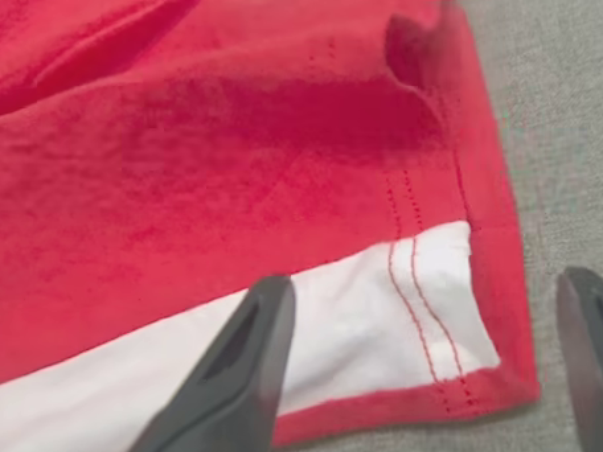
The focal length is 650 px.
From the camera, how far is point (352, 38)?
150 mm
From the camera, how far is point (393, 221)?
148 mm
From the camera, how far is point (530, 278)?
132 mm
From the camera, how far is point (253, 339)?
92 mm
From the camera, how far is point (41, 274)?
189 mm
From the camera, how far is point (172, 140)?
177 mm
